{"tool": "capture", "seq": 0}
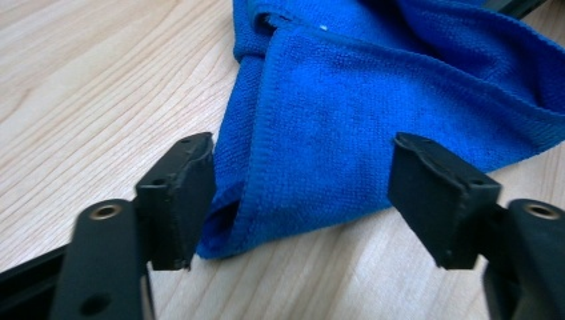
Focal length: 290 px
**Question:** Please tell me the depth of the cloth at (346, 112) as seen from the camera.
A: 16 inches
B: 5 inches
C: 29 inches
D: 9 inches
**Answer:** B

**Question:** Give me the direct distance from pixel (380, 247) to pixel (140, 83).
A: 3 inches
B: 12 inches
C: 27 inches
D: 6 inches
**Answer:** D

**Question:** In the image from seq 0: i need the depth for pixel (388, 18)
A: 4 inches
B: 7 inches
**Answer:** B

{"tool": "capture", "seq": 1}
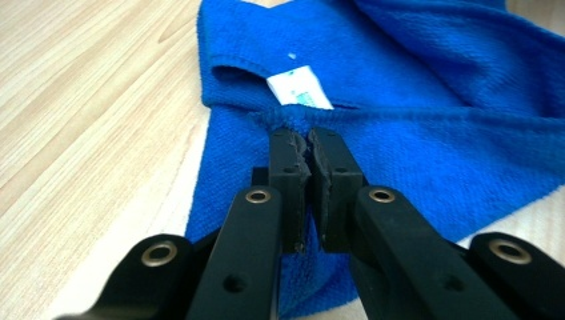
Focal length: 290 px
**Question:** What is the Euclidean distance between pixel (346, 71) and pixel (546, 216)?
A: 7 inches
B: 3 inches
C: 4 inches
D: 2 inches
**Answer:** C

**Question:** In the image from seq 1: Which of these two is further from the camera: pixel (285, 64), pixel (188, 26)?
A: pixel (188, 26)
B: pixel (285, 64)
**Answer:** A

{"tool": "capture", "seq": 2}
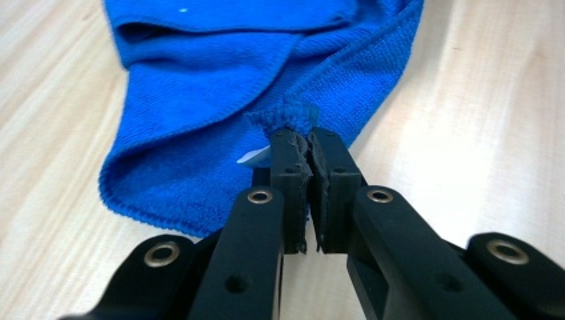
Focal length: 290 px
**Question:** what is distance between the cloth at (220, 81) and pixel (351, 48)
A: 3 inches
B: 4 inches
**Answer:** A

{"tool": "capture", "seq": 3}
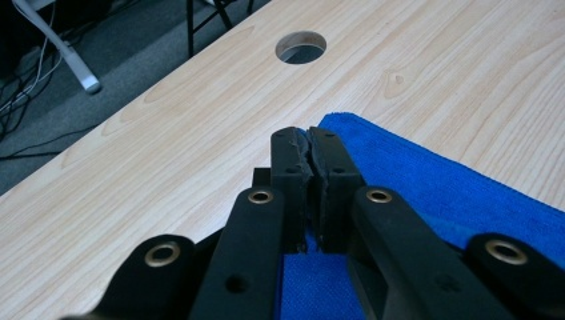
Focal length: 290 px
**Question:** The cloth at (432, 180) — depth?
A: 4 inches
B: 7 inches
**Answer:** B

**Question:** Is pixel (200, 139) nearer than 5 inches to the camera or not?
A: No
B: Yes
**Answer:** A

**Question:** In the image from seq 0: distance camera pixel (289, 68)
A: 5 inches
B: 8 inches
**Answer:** A

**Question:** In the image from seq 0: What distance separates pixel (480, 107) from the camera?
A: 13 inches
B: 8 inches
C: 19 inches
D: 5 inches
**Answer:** D

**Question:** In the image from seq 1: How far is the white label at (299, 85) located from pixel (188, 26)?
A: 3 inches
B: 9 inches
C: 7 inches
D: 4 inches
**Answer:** D

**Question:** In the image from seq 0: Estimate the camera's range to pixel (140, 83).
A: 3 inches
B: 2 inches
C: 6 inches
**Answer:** C

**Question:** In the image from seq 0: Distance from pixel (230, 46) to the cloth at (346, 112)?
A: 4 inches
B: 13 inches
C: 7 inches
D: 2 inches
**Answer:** A

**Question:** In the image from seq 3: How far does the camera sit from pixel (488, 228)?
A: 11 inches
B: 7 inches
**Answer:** B

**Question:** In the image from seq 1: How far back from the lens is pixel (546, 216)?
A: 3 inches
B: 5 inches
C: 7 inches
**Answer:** B

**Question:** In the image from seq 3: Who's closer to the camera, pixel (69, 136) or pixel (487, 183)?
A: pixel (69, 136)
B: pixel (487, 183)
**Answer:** B

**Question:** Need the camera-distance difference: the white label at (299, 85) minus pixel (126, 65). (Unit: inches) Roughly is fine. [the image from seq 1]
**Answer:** -2 inches

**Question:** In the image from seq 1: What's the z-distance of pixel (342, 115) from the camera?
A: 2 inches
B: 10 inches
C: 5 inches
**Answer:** C

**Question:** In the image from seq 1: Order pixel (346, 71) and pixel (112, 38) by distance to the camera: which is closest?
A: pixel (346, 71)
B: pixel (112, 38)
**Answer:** A

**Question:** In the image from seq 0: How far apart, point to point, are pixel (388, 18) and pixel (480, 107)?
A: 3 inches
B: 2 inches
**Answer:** A

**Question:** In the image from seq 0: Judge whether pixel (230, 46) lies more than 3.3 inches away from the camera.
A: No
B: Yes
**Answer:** B

